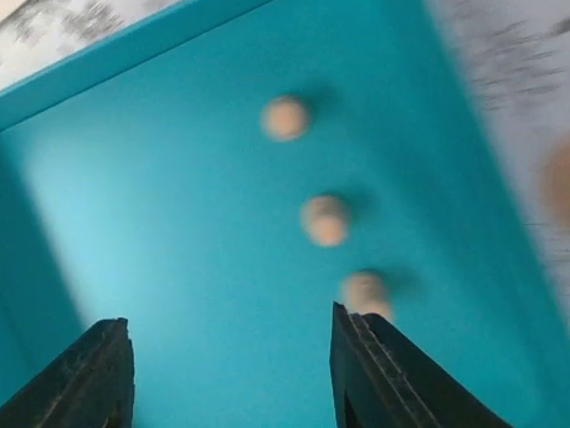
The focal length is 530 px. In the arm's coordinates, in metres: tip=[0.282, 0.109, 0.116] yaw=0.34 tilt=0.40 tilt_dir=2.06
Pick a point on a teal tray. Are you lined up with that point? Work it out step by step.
Teal tray: at (99, 197)
Spot straight below the gripper: (265, 234)
Gap right in the picture ≈ -0.065 m
Gap up in the picture ≈ 0.014 m
Picture right, in the arm's axes = (cos(yaw), sin(yaw)) = (cos(0.34), sin(0.34)) = (0.943, 0.333)
Picture up, in the arm's axes = (-sin(yaw), cos(yaw)) = (-0.333, 0.943)
Move = gap right × picture right + gap up × picture up = -0.065 × (0.943, 0.333) + 0.014 × (-0.333, 0.943) = (-0.066, -0.008) m
Goal = tip + move = (0.282, 0.109) + (-0.066, -0.008) = (0.216, 0.101) m
Distance to move = √((-0.066)² + (-0.008)²) = 0.066 m
Lined up (within 0.02 m)? 0.066 ≥ 0.02, so no
